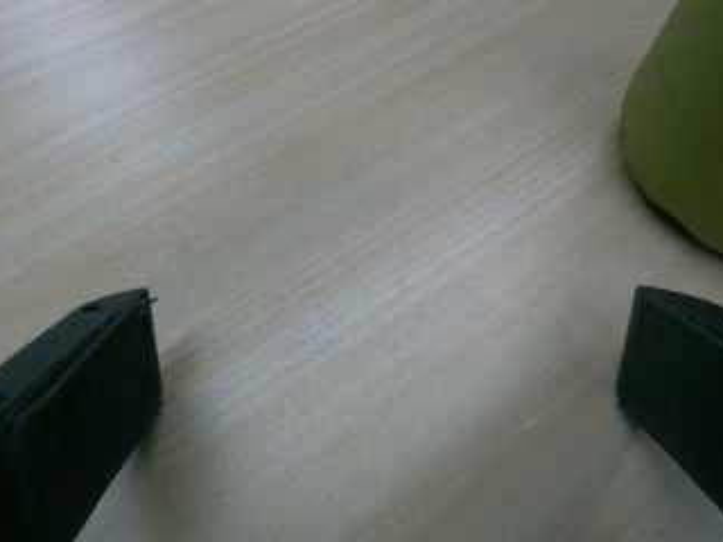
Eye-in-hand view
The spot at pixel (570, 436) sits 9.6 centimeters from the camera.
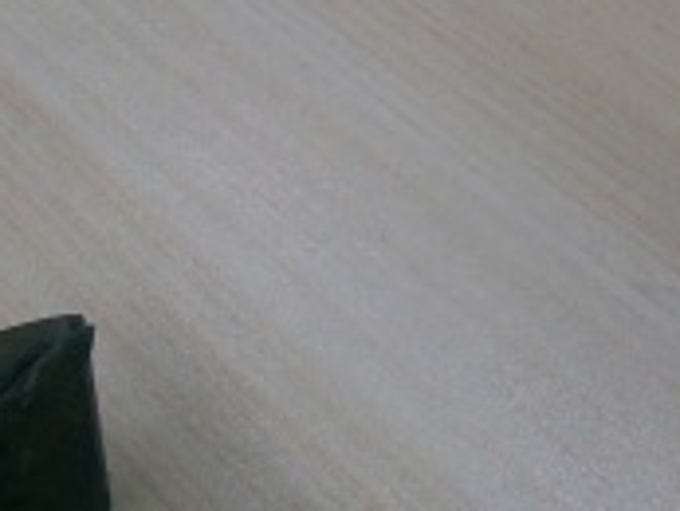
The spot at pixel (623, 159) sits 11.5 centimeters from the camera.
